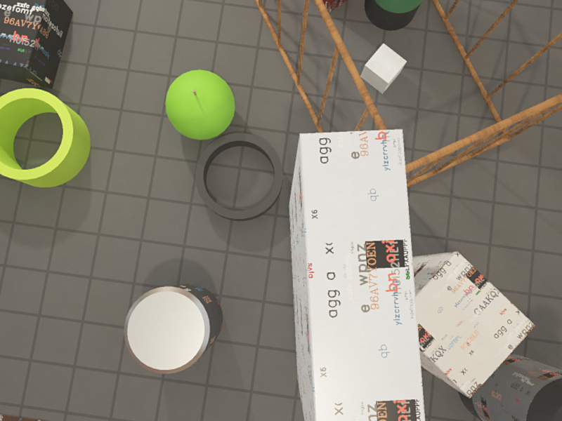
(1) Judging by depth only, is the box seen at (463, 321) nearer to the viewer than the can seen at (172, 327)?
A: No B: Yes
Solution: B
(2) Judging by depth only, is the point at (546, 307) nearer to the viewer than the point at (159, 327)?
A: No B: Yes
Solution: A
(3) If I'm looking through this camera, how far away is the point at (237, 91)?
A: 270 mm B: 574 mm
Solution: B
